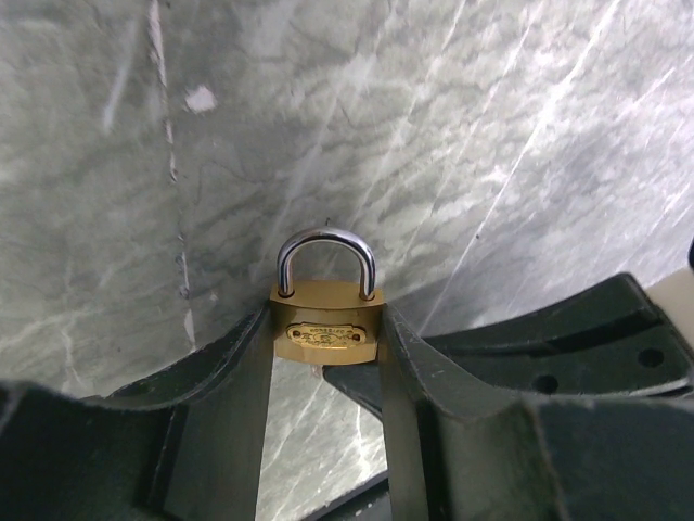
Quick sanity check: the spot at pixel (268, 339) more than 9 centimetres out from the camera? Yes
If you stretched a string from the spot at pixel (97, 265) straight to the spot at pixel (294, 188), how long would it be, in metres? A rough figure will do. 0.06 metres
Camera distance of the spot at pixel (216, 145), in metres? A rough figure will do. 0.11 metres
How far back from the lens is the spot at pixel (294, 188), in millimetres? 131 millimetres
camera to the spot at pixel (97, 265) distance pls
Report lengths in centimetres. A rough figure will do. 11 centimetres
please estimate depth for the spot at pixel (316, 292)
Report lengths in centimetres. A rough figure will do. 14 centimetres
